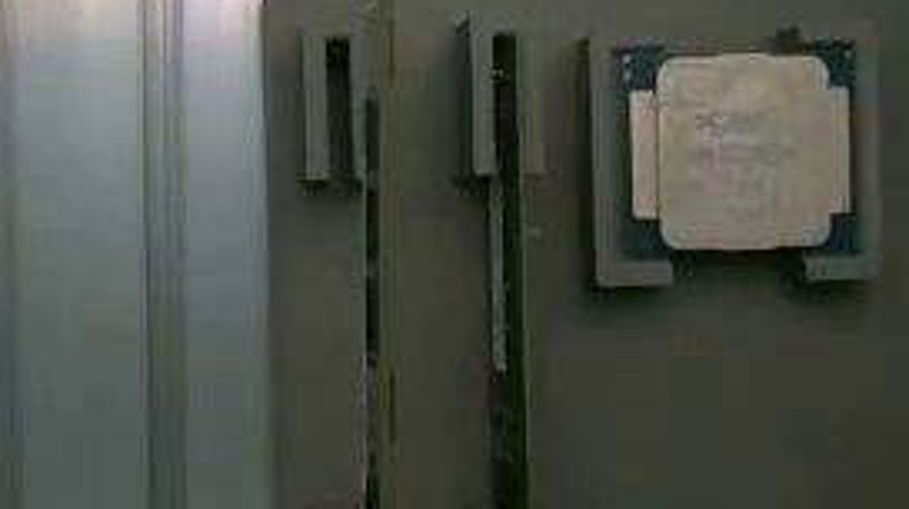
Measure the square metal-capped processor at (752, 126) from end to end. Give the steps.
Real size ≈ 4.3 cm
Endpoints: (752, 54), (752, 247)
Apparent size = 247 − 54 = 193 px
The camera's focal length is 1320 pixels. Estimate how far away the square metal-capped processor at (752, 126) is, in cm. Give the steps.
Depth = focal length × real size ÷ apparent size = 1320 × 4.3 ÷ 193 = 29.4 cm
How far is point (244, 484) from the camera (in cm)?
31.0
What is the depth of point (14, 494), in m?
0.313
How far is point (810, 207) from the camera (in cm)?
29.1
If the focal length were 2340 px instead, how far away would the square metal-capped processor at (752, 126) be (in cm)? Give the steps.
Depth = focal length × real size ÷ apparent size = 2340 × 4.3 ÷ 193 = 52.1 cm
